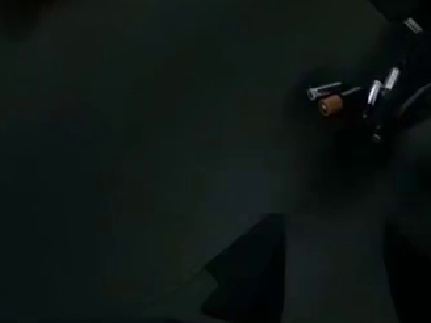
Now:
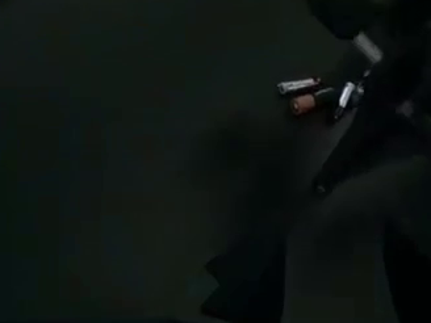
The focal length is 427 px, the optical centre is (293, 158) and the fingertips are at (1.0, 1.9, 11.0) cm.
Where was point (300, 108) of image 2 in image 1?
[328, 109]
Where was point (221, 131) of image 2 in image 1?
[252, 139]
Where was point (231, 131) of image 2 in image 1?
[262, 139]
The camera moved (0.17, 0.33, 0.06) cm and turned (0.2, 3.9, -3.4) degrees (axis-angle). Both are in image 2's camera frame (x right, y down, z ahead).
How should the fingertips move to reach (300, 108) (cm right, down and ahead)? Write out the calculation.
Match in image 1: (328, 109)
Lens distortion: small
Without the rotation = (328, 109) rotated by (-0.2, -3.9, 3.4) degrees = (302, 112)
Disparity in y = 112 - 108 = 4 px, too small to triangulate
Depth by eye ≈ 35.9 cm
Right of the camera = (x - centre x) × depth / focal length = (300 - 293) × 35.9 / 427 = 0.6 cm
Down from the camera = (y - centre y) × depth / focal length = (108 - 158) × 35.9 / 427 = -4.2 cm
Offset = (right, down, depth) - fingertips = (0.6, -4.2, 35.9) - (1.0, 1.9, 11.0) = (-0.4, -6.1, 24.9) cm
Between the fingers? no
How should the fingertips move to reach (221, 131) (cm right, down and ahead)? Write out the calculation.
Match in image 1: (252, 139)
Lens distortion: small
Without the rotation = (252, 139) rotated by (-0.2, -3.9, 3.4) degrees = (224, 137)
Disparity in y = 137 - 131 = 6 px, too small to triangulate
Depth by eye ≈ 32.8 cm
Right of the camera = (x - centre x) × depth / focal length = (221 - 293) × 32.8 / 427 = -5.5 cm
Down from the camera = (y - centre y) × depth / focal length = (131 - 158) × 32.8 / 427 = -2.1 cm
Offset = (right, down, depth) - fingertips = (-5.5, -2.1, 32.8) - (1.0, 1.9, 11.0) = (-6.5, -4.0, 21.8) cm
Between the fingers? no
